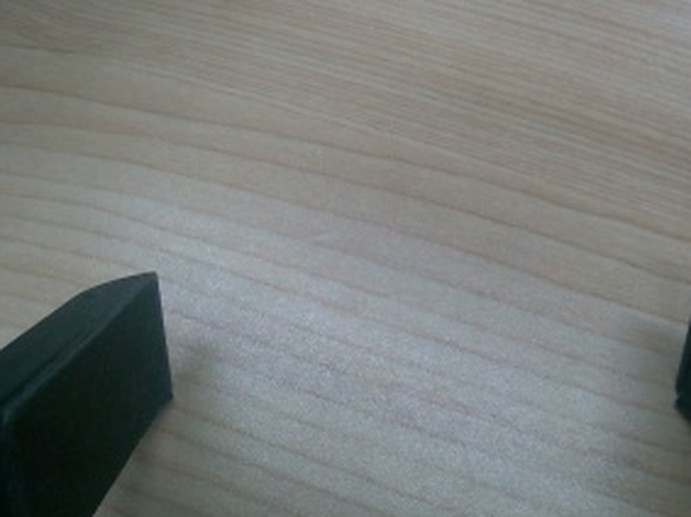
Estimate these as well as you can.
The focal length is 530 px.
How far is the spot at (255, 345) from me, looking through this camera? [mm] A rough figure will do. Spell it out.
one hundred three millimetres
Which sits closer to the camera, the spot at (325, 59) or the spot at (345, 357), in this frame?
the spot at (345, 357)
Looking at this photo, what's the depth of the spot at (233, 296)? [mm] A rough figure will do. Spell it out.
one hundred seven millimetres
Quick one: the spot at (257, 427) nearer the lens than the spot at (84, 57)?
yes
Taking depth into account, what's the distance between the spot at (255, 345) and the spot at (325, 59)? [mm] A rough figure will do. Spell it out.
seventy-five millimetres
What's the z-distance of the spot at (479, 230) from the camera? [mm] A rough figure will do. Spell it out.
one hundred eleven millimetres
